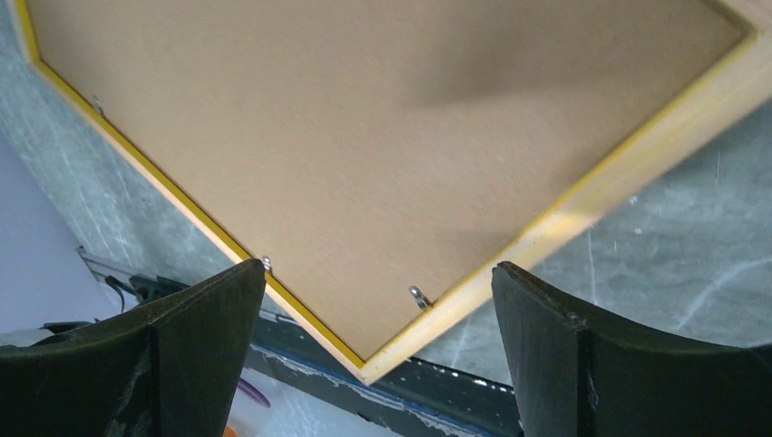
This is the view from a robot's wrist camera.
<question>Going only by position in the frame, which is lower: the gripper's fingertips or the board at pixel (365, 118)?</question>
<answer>In the frame, the gripper's fingertips appear lower than the board at pixel (365, 118).</answer>
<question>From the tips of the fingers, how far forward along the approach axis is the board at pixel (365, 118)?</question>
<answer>The board at pixel (365, 118): 9.3 cm.</answer>
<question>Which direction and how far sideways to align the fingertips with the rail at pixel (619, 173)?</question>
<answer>9.5 cm to the right to line up with the rail at pixel (619, 173).</answer>
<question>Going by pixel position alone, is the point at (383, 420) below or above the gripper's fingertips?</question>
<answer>The point at (383, 420) appears below the gripper's fingertips in the 2D image.</answer>
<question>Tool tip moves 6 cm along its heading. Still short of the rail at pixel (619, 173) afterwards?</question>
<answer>No</answer>
